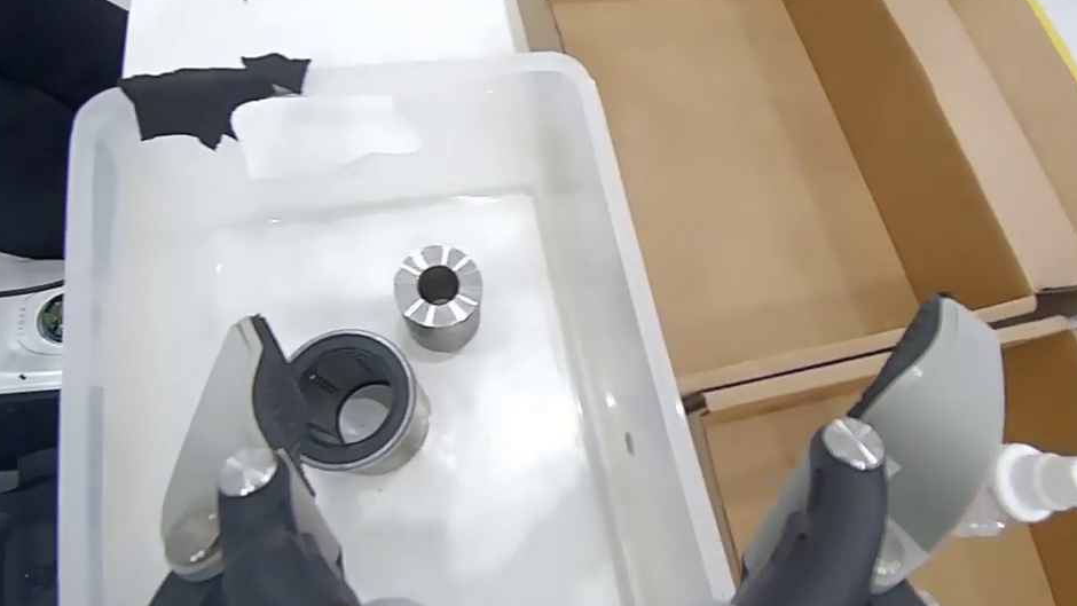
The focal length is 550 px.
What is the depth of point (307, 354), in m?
0.20
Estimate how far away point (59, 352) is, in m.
0.44
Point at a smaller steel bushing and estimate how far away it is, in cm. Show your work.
Location: (438, 321)
Endpoints: (395, 298), (480, 298)
Apparent span = 480 - 395 = 85 px
True span: about 3.6 cm
Distance from the camera = focal length * true span / apparent span = 550 * 3.6 / 85 = 23.3 cm
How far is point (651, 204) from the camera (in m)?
0.33
